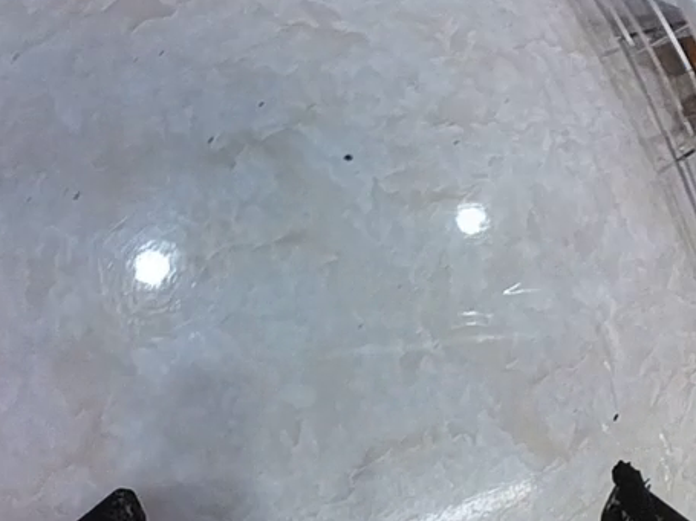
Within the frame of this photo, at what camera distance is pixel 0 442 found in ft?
0.755

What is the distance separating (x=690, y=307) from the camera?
1.269ft

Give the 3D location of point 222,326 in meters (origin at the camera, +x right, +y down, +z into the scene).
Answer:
(-0.065, 0.034, 0.275)

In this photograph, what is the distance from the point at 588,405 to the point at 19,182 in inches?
14.96

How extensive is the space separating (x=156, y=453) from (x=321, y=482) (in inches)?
3.55

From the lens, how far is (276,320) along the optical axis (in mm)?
284

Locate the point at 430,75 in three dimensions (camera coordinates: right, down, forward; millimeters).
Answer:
(53, -120, 334)

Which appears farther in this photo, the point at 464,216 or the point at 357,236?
the point at 464,216

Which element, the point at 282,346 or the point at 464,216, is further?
the point at 464,216

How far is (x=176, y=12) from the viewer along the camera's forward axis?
287 millimetres

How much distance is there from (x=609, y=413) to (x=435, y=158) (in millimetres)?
219

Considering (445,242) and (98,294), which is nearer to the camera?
(98,294)

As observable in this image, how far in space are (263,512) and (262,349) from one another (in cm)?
9.0

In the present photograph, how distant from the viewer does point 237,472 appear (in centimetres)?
26.7

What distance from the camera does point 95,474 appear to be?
0.244 meters

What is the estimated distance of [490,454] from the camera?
312mm

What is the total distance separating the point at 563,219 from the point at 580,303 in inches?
2.33

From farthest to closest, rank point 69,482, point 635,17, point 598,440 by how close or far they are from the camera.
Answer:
point 635,17
point 598,440
point 69,482

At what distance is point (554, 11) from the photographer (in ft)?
1.249

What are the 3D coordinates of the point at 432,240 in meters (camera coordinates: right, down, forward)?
(0.050, -0.012, 0.318)

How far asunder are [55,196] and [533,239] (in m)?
0.289

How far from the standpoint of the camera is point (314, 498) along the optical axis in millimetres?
277

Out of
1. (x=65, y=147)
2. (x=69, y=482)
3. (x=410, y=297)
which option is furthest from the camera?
(x=410, y=297)
